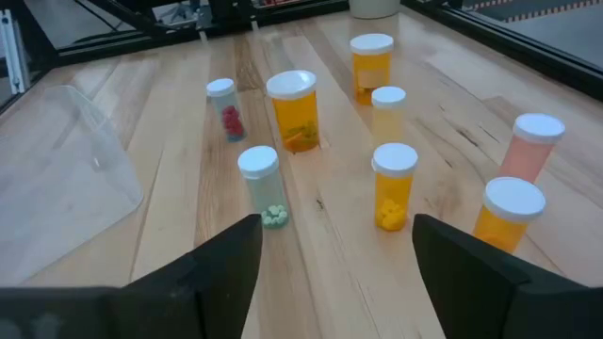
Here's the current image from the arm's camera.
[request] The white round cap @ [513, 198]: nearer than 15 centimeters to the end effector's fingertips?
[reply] yes
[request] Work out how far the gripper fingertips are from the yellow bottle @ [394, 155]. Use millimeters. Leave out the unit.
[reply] 97
